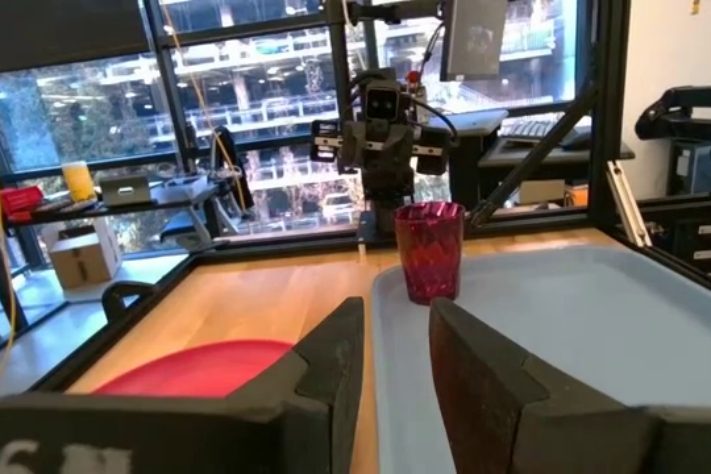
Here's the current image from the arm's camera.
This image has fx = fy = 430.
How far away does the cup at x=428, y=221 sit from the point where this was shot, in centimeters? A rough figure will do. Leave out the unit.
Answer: 51
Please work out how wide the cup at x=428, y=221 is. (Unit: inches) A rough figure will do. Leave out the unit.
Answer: 3
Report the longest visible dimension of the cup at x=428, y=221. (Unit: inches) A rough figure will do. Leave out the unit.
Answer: 5
